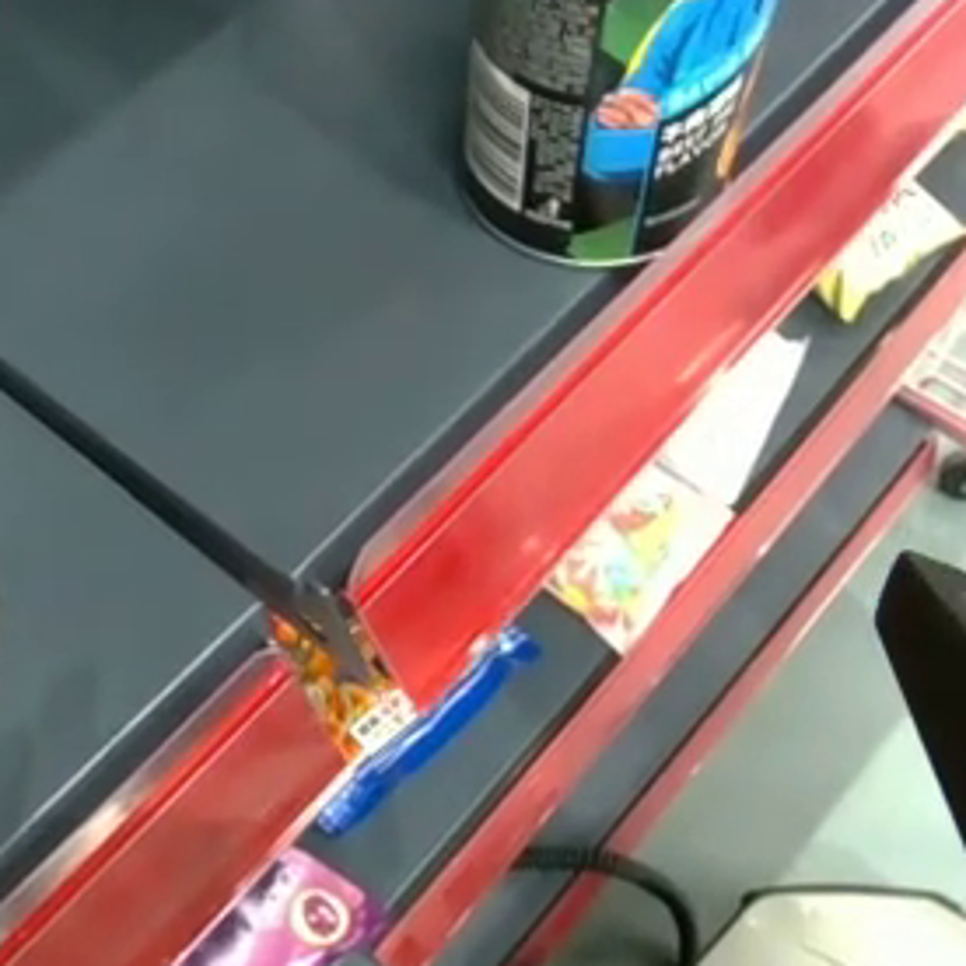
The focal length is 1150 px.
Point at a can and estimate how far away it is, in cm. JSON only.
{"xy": [614, 71], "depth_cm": 23.1}
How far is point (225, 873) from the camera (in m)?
0.242
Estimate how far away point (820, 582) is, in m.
1.177
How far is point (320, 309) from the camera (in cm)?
27.5
